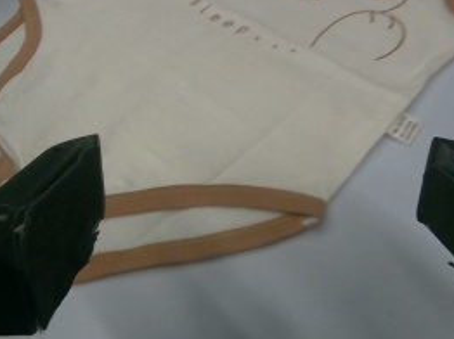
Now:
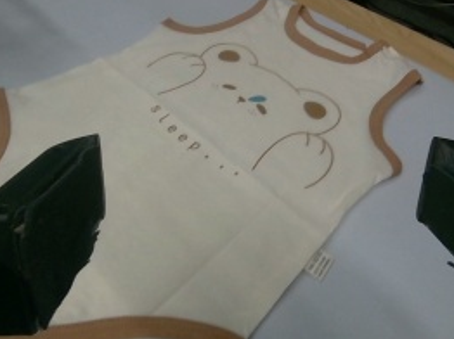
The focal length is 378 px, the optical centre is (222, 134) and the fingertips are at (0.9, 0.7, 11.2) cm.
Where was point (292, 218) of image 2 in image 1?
[365, 86]
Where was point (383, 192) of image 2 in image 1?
out of view
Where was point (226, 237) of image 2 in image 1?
[288, 108]
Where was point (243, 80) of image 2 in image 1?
out of view
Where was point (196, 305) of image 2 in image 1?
[261, 172]
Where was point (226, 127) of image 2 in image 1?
[275, 12]
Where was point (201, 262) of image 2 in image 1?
[262, 131]
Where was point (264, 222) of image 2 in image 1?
[332, 92]
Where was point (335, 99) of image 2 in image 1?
out of view
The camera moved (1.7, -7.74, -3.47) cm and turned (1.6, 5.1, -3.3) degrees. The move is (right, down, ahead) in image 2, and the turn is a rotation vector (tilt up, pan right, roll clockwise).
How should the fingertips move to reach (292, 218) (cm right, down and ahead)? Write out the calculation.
Same point in image 1: (365, 86)
Lens distortion: small
Without the rotation = (365, 86) rotated by (-1.6, -5.1, 3.3) degrees = (329, 105)
Shift in y = 105 - 218 = -113 px
Pixels from centre = 105 - 134 = -29 px
Depth = (focal length * move down - pixels from centre * move ahead) / shift = (378 * (-7.74) - (-29) * (-3.47)) / (-113) = (-2925.72 - 100.63) / (-113) = -3026.35 / (-113) = 26.8 cm
Right of the camera = (x - centre x) * depth / focal length = (292 - 222) * 26.8 / 378 = 5.0 cm
Down from the camera = (y - centre y) * depth / focal length = (218 - 134) * 26.8 / 378 = 6.0 cm
Offset = (right, down, depth) - fingertips = (5.0, 6.0, 26.8) - (0.9, 0.7, 11.2) = (4.1, 5.3, 15.6) cm
Between the fingers? no
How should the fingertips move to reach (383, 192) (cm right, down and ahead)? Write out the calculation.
Same point in image 1: out of view, so can't triangulate
Depth: about 28.7 cm
Right of the camera = (x - centre x) * depth / focal length = (383 - 222) * 28.7 / 378 = 12.2 cm
Down from the camera = (y - centre y) * depth / focal length = (192 - 134) * 28.7 / 378 = 4.4 cm
Offset = (right, down, depth) - fingertips = (12.2, 4.4, 28.7) - (0.9, 0.7, 11.2) = (11.3, 3.7, 17.5) cm
Between the fingers? no
